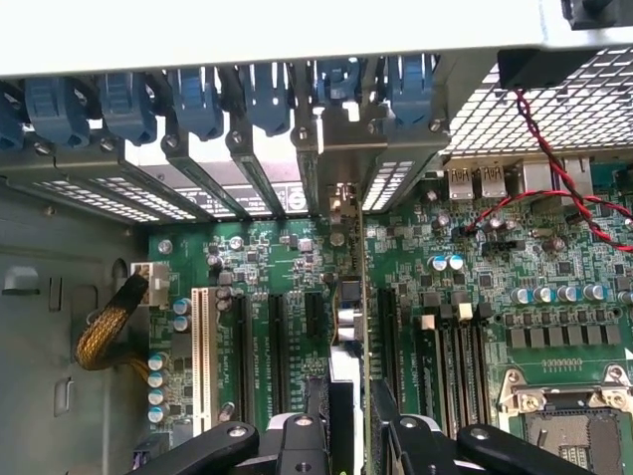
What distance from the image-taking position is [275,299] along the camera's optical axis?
219mm

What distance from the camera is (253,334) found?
22.0cm

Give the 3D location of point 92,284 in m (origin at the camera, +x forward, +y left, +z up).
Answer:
(0.185, 0.107, -0.022)

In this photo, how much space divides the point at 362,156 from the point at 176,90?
6.0 centimetres

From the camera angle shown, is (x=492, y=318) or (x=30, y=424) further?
(x=492, y=318)

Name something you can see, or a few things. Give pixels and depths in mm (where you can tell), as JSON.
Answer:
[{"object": "gpu", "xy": [348, 329]}, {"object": "motherboard", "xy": [287, 258], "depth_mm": 226}]

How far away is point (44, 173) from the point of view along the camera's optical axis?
126 millimetres

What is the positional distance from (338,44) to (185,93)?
1.96 inches

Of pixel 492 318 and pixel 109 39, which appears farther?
pixel 492 318

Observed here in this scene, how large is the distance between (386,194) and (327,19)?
0.360 feet

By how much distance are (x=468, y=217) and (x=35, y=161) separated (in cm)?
20.3

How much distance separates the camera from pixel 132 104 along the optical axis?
0.360 feet

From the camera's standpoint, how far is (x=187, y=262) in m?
0.23

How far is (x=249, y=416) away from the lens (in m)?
0.21

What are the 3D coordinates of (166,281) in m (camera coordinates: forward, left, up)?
(0.220, 0.084, -0.025)

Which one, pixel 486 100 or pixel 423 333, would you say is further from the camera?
pixel 423 333

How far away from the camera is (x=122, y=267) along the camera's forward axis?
0.699ft

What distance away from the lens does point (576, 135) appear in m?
0.18
